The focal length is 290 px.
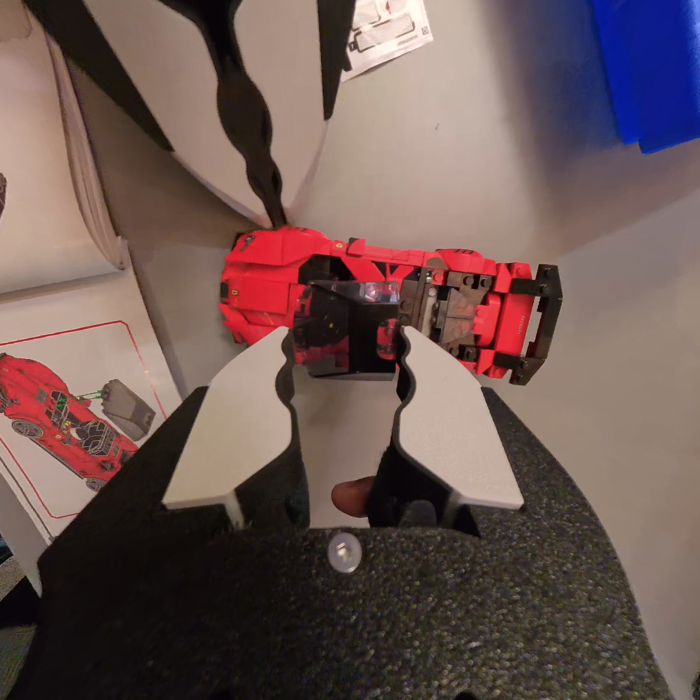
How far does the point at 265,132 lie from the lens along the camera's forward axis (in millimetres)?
119

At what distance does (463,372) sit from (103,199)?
19.6 cm

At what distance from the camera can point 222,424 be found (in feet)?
0.26

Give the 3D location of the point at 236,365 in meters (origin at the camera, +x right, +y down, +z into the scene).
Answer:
(-0.039, 0.005, 0.100)

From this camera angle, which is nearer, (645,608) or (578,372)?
(578,372)

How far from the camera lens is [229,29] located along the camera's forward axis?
0.09m

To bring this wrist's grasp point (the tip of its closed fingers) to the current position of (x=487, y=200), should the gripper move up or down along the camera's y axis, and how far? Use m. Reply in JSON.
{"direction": "up", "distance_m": 0.081}

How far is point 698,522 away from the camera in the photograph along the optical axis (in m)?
0.25

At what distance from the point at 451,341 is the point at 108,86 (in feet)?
0.55

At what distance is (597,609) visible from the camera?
0.05m

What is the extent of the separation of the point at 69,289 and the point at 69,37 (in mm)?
126

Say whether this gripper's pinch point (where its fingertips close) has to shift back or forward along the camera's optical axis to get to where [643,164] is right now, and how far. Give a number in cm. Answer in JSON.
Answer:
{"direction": "forward", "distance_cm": 3.3}

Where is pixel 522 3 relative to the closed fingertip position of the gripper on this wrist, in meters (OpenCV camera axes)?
(0.092, -0.172, 0.009)

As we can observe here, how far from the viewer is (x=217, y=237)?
0.17m

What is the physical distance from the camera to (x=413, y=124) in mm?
163

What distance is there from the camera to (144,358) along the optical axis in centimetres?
17.9

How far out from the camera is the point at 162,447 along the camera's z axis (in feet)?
0.23

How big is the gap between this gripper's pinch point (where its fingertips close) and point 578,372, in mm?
177

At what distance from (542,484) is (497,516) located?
1.5 centimetres

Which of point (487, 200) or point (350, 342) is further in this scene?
point (487, 200)

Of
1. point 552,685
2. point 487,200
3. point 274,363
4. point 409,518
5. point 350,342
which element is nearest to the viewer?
point 552,685

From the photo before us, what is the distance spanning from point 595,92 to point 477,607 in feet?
0.82

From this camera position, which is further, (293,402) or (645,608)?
(645,608)

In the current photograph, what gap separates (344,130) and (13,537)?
0.34 meters

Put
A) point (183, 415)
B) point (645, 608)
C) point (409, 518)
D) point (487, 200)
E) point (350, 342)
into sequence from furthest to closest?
point (645, 608)
point (487, 200)
point (350, 342)
point (183, 415)
point (409, 518)

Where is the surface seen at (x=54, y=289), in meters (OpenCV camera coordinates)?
(-0.165, -0.034, 0.164)

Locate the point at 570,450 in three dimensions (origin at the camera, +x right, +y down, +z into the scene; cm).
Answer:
(16.8, 7.7, 22.4)
